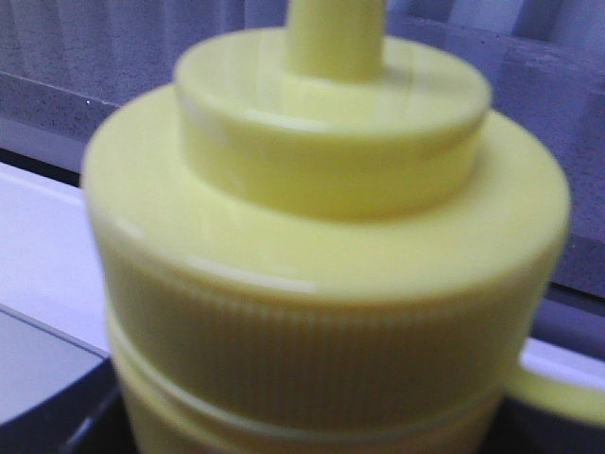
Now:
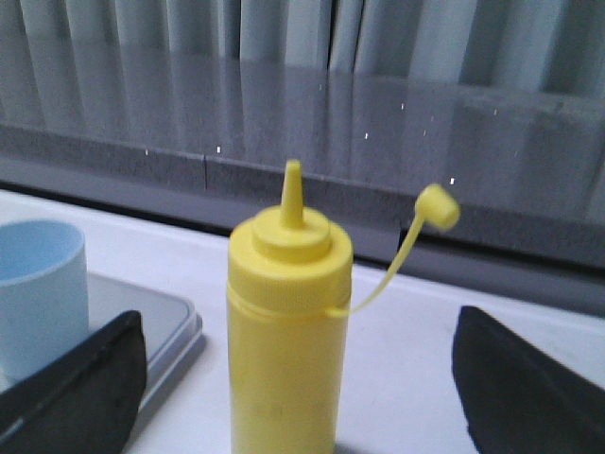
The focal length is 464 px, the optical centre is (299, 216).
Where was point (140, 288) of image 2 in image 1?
[39, 333]
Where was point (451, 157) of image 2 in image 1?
hidden
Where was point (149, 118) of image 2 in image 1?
[107, 49]
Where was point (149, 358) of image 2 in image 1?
out of view
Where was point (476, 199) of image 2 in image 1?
[576, 222]
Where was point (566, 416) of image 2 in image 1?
on the gripper
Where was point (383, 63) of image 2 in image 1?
[420, 1]
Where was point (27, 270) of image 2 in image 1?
out of view
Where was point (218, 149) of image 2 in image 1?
hidden
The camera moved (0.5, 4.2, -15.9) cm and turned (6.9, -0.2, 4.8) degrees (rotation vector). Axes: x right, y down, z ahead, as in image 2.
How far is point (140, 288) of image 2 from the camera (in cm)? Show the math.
Match in image 1: (39, 333)
Lens distortion: small
Without the rotation = (39, 333) rotated by (-6.9, 0.2, -4.8) degrees = (44, 417)
Disparity in y = 417 − 288 = 129 px
Pixels from centre = 417 − 216 = 201 px
Depth = (focal length × move down − pixels from centre × move ahead) / disparity = (464 × 4.2 − 201 × (-15.9)) / 129 = (1948.8 − (-3195.9)) / 129 = 5144.7 / 129 = 39.9 cm
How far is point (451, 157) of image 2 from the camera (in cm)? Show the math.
Match in image 1: hidden, so can't triangulate
Estimated depth ≈ 56.3 cm
